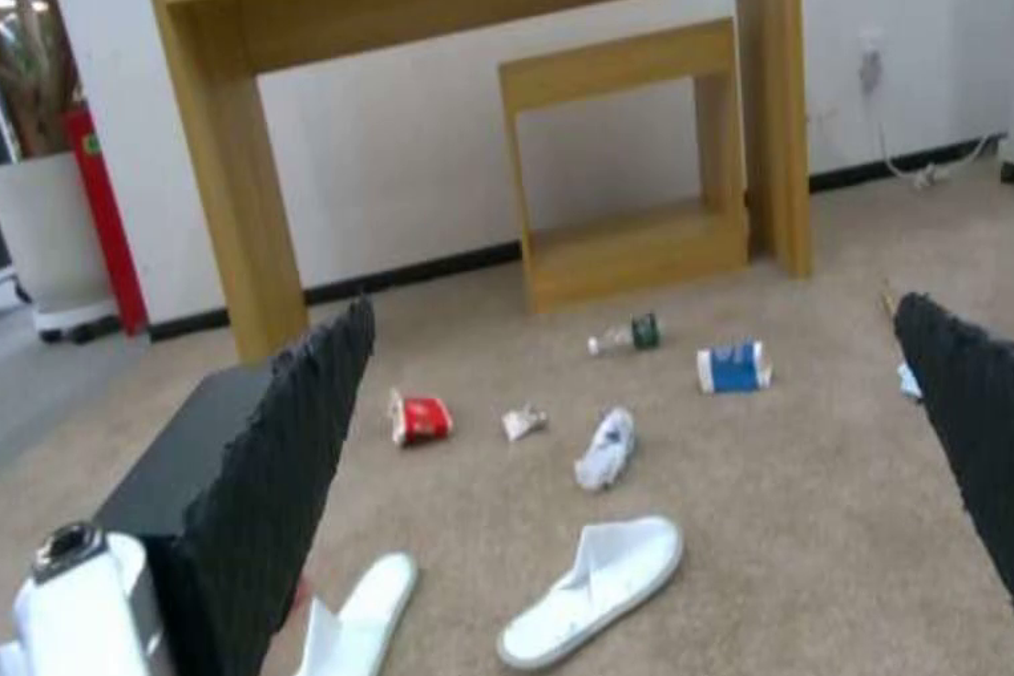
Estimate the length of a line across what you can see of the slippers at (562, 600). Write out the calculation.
Real size ≈ 25.0 cm
Opposite edges: (497, 646), (674, 522)
Size in the image = √((674 - 497)² + (646 - 522)²) = 216 px
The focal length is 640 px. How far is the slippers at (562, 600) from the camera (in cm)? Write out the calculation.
Depth = focal length · real size / size in the image = 640 · 25.0 / 216 = 74.1 cm
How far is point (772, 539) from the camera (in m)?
0.818
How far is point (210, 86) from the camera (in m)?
1.409
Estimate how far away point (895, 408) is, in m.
1.016
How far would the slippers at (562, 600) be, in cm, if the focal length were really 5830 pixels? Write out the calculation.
Depth = focal length · real size / size in the image = 5830 · 25.0 / 216 = 674.8 cm
